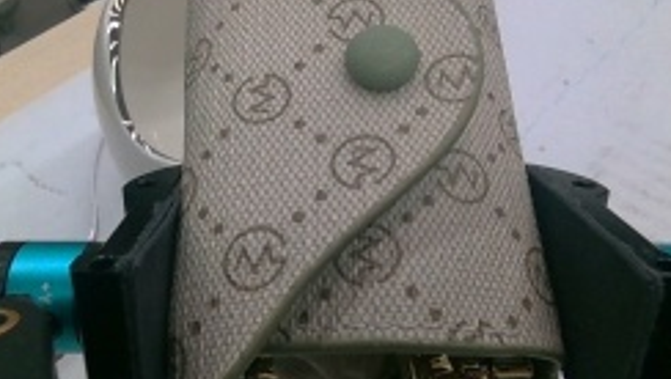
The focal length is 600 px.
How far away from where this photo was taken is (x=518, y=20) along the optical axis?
13.69 inches

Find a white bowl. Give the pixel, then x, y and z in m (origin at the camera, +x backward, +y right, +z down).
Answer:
(141, 67), at (-0.194, -0.064, -0.040)

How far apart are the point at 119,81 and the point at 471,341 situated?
145 millimetres

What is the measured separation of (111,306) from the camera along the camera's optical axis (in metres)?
0.070

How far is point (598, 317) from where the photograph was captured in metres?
0.081

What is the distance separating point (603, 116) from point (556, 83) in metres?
0.030

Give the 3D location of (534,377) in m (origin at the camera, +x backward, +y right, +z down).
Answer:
(-0.087, 0.029, 0.027)

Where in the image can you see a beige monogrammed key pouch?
[342, 163]

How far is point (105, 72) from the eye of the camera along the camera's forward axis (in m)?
0.182

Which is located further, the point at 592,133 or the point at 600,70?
the point at 600,70

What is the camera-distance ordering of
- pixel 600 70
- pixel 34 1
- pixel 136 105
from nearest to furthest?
pixel 136 105 < pixel 600 70 < pixel 34 1

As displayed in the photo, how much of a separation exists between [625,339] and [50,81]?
0.341 metres

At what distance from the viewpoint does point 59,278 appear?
0.079 meters

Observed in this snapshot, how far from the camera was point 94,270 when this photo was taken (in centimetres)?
7.0

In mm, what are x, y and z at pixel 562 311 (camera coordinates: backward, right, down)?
(-89, 33, 18)

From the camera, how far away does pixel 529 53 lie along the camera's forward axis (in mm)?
332

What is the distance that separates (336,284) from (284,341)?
0.034 ft

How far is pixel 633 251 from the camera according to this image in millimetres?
77

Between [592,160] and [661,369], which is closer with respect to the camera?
[661,369]
